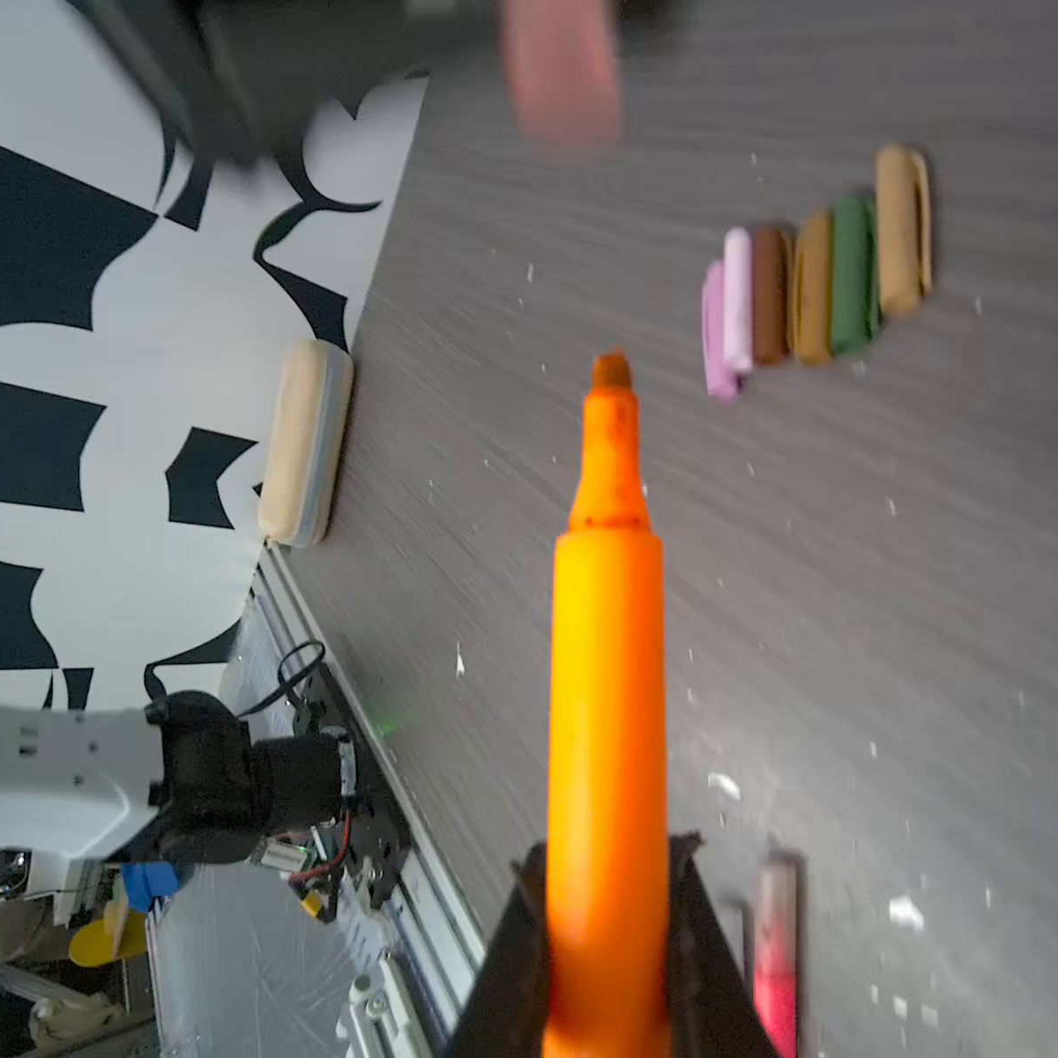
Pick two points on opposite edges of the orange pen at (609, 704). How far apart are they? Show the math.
True span: about 1.4 cm
Opposite edges: (551, 704), (665, 704)
Span in pixels = 665 - 551 = 114 px
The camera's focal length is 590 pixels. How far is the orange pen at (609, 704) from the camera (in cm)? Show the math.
Depth = focal length * true span / span in pixels = 590 * 1.4 / 114 = 7.2 cm
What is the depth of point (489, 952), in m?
0.073
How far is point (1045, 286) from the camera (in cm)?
19.6
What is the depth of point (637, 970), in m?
0.068
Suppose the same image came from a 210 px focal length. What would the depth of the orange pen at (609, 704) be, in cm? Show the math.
Depth = focal length * true span / span in pixels = 210 * 1.4 / 114 = 2.6 cm
